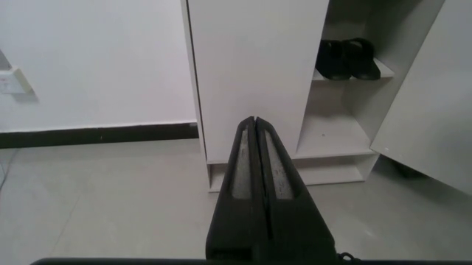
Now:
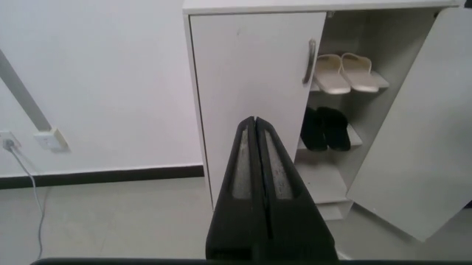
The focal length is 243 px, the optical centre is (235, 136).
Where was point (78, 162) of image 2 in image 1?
[49, 116]
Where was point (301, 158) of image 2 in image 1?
[312, 111]
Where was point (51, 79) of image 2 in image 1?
out of view
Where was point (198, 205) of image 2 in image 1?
[191, 167]
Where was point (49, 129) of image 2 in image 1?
[9, 67]
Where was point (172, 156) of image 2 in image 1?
[160, 110]
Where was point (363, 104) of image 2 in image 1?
[394, 26]
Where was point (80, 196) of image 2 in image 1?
[51, 159]
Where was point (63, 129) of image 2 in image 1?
[27, 70]
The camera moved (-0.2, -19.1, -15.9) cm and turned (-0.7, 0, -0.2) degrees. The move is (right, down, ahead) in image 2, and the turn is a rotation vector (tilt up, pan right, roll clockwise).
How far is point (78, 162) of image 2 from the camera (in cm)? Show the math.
Match in image 1: (49, 116)
Lens distortion: small
Corrected for the turn = (49, 116) rotated by (0.7, 0, 0.2) degrees = (49, 112)
Parallax in y = 112 - 162 = -50 px
Pixels from centre = 112 - 136 = -24 px
Depth = (focal length · move down - pixels from centre · move ahead) / parallax = (243 · (-19.1) - (-24) · (-15.9)) / (-50) = (-4641.3 - 381.6) / (-50) = -5022.9 / (-50) = 100.5 cm
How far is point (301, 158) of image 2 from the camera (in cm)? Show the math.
Match in image 1: (312, 111)
Lens distortion: small
Corrected for the turn = (312, 111) rotated by (0.7, 0, 0.2) degrees = (312, 108)
Parallax in y = 108 - 158 = -50 px
Pixels from centre = 108 - 136 = -28 px
Depth = (focal length · move down - pixels from centre · move ahead) / parallax = (243 · (-19.1) - (-28) · (-15.9)) / (-50) = (-4641.3 - 445.2) / (-50) = -5086.5 / (-50) = 101.7 cm
